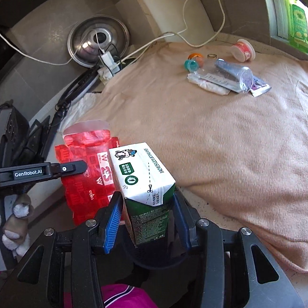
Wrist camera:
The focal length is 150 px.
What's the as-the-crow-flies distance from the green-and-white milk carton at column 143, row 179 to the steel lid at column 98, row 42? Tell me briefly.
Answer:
Just about 68.1 cm.
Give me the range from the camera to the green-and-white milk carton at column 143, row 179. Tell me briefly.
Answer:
I'd estimate 10.3 cm.
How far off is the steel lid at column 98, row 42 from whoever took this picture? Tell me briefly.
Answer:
Looks like 47.6 cm.
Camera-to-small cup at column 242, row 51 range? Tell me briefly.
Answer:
Looks like 26.2 cm.
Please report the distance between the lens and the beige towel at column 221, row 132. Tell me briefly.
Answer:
Maybe 18.8 cm.
